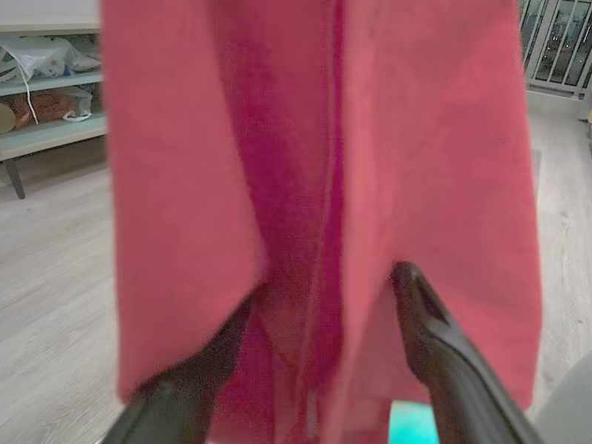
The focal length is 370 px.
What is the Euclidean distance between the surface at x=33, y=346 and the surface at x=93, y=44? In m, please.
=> 1.15
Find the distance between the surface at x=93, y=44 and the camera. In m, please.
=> 1.42
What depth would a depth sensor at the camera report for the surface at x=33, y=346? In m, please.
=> 0.78
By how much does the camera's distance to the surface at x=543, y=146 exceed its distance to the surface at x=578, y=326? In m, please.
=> 1.30
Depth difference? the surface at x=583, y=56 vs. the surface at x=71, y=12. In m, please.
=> 1.42
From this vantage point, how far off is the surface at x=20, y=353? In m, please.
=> 0.76
